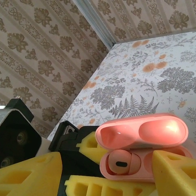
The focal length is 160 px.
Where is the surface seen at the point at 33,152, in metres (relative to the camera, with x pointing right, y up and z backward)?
(-0.049, -0.041, -0.122)

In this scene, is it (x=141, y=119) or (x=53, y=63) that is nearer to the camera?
(x=141, y=119)

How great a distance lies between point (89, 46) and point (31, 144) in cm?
71.0

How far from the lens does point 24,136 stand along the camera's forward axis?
0.112m

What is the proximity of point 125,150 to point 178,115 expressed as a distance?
0.966 feet

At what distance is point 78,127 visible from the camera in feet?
1.784

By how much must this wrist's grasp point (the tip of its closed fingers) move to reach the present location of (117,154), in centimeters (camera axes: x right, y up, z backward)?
(0.8, -0.1, -0.9)

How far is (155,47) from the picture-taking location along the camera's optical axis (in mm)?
553

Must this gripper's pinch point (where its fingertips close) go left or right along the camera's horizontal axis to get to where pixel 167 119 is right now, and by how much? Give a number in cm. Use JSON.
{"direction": "right", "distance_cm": 3.7}

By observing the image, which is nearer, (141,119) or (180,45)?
(141,119)

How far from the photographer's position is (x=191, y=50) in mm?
440

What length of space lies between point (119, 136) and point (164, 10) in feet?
1.878

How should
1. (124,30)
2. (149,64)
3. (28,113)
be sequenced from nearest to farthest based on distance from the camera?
(28,113), (149,64), (124,30)

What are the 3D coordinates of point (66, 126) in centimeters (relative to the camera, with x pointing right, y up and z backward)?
(-3.4, -3.1, -17.3)

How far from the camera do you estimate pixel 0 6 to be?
0.545 metres

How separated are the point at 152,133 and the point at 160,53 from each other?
0.481 meters

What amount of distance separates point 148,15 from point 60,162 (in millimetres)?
638

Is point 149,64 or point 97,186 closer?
point 97,186

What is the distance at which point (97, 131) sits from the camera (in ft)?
0.367

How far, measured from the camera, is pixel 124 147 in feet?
0.359

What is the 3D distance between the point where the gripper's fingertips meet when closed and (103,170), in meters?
0.020

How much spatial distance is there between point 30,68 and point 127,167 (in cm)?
61.9

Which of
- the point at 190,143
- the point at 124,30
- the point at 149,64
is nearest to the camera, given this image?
the point at 190,143

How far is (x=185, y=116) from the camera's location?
336 millimetres

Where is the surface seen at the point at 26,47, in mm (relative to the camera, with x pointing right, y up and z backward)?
(-270, 190, -608)

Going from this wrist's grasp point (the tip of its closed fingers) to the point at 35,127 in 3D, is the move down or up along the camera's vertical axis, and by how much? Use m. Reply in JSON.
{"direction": "down", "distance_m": 0.087}

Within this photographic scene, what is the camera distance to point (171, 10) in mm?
516
